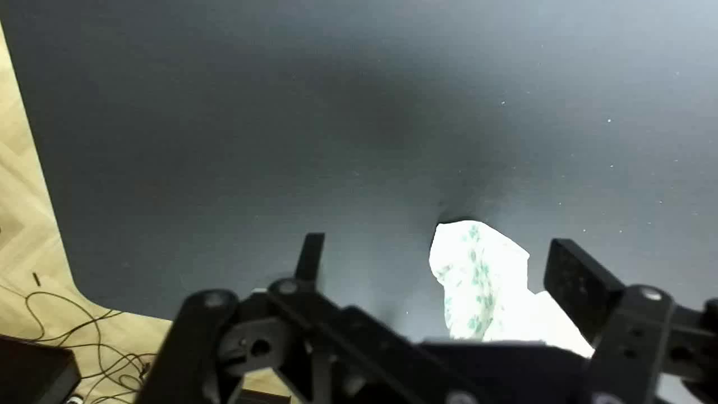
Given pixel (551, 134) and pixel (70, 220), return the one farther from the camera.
pixel (70, 220)
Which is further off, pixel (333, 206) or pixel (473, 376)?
pixel (333, 206)
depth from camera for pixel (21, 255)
178.7 centimetres
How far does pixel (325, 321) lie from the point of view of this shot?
9.4 centimetres
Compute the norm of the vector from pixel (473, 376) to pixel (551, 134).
45.9 centimetres
